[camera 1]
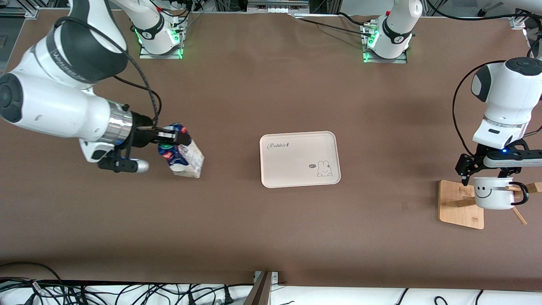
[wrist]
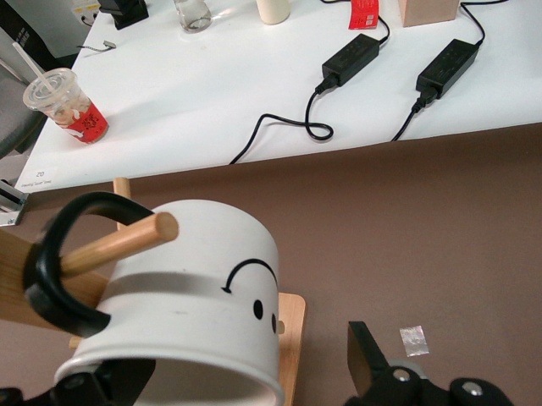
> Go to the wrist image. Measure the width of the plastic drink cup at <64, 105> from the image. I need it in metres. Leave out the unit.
0.08
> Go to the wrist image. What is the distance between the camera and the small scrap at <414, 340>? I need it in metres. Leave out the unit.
0.36
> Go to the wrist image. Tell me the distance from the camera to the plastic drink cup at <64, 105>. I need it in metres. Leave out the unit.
0.59
